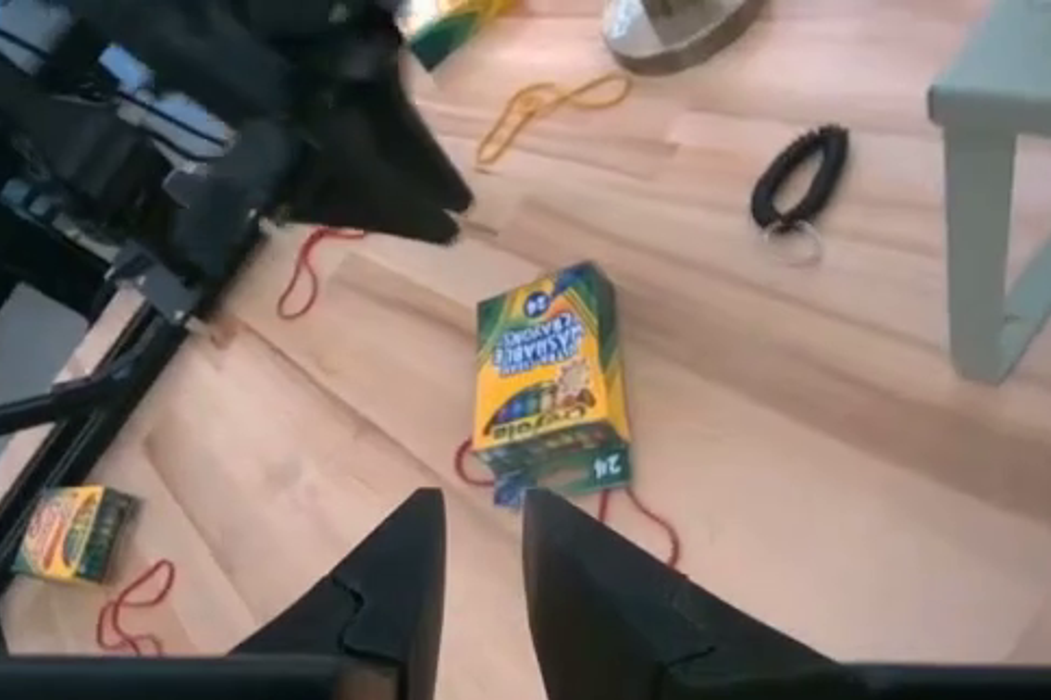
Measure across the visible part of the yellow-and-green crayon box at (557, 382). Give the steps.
Physical size ≈ 7.2 cm
Opposite edges: (478, 390), (623, 376)
Size in pixels = √((623 − 478)² + (390 − 376)²) = 146 px
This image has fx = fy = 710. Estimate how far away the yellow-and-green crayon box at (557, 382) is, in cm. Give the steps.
Distance from the camera = focal length × physical size ÷ size in pixels = 710 × 7.2 ÷ 146 = 35.0 cm
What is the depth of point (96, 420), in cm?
61.7
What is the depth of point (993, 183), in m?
0.175
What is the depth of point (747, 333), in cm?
32.5
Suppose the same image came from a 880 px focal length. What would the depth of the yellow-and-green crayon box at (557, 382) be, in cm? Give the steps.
Distance from the camera = focal length × physical size ÷ size in pixels = 880 × 7.2 ÷ 146 = 43.4 cm
